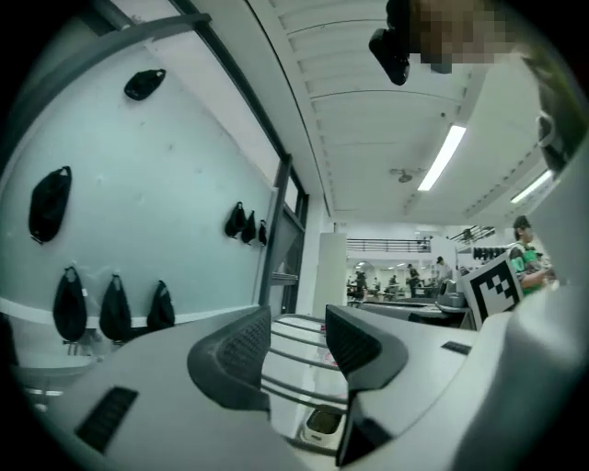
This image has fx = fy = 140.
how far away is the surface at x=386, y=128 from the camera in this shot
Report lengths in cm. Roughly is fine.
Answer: 129cm
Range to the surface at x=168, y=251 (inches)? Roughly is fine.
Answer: 21in
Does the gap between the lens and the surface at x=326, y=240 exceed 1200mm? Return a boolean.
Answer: true
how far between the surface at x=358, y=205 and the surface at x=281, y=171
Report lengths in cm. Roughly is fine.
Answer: 232cm
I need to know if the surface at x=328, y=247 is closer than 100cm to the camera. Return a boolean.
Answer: false
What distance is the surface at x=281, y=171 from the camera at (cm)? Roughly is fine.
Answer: 160cm
